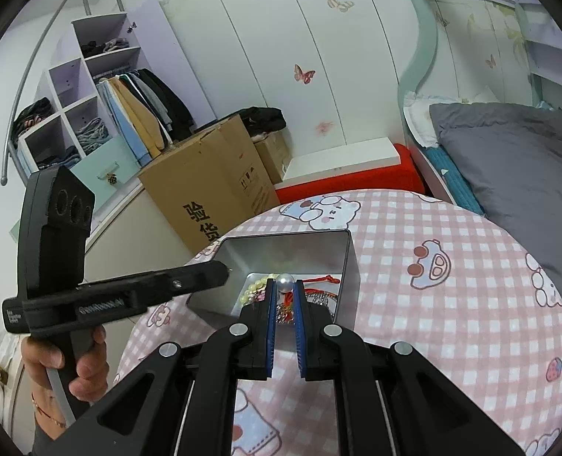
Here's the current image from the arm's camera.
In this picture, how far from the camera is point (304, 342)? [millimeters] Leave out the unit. 75
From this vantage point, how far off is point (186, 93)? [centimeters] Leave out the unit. 116
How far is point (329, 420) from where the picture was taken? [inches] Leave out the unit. 5
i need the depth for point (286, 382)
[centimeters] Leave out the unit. 17
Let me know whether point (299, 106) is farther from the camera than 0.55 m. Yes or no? yes
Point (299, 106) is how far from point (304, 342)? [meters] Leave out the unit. 1.36
